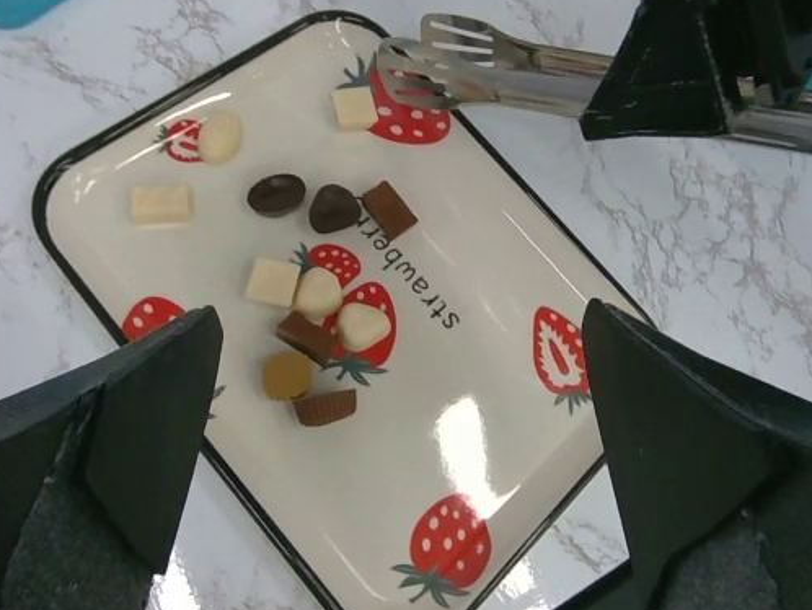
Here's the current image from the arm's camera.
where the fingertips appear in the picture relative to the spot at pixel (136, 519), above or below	Above
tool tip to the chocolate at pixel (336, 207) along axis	19cm
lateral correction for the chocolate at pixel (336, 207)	Left
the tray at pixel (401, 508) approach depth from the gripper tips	4cm
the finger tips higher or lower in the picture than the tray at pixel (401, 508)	Higher
